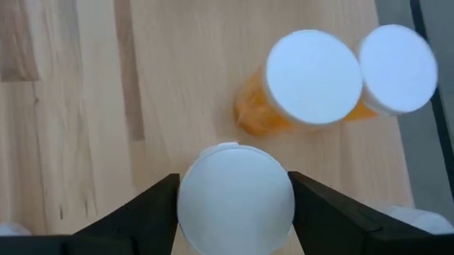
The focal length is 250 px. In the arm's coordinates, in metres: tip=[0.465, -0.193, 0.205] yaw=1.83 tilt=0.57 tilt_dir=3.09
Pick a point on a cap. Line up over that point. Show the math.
Cap: at (235, 193)
Where the gripper would land: (233, 184)
Gap right in the image ≈ -0.005 m
Gap up in the image ≈ -0.004 m
Image right, in the arm's axes = (cos(yaw), sin(yaw)) = (cos(1.83), sin(1.83)) = (-0.256, 0.967)
Image up, in the arm's axes = (-sin(yaw), cos(yaw)) = (-0.967, -0.256)
Move = gap right × image right + gap up × image up = -0.005 × (-0.256, 0.967) + (-0.004) × (-0.967, -0.256) = (0.005, -0.004) m
Goal = tip + move = (0.465, -0.193) + (0.005, -0.004) = (0.470, -0.197) m
Distance to move = √(0.005² + (-0.004)²) = 0.006 m
Lined up before moving (within 0.02 m)? 0.006 < 0.02, so yes
